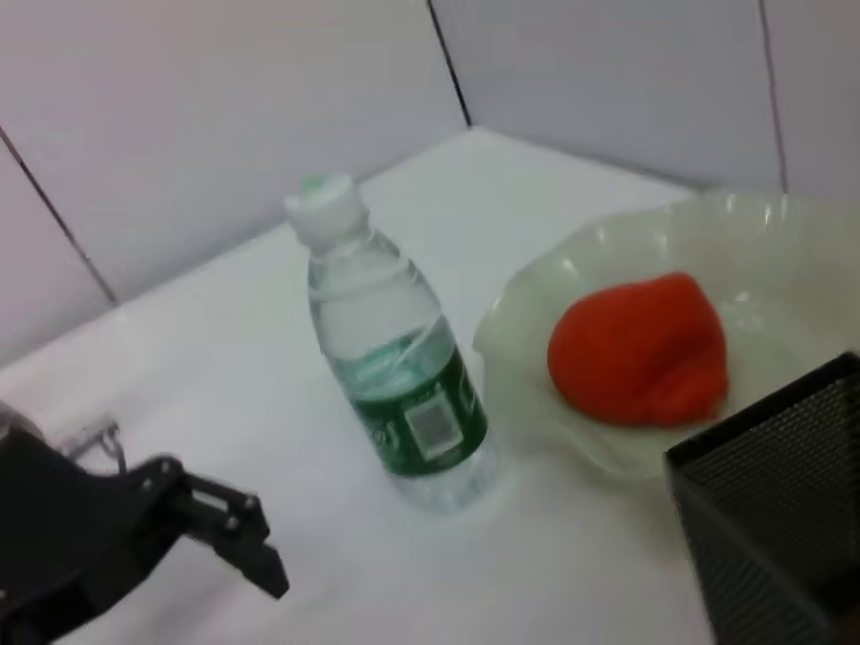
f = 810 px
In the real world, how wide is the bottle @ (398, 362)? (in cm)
Approximately 5.7 cm.
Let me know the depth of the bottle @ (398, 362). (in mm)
Somewhere near 364 mm.
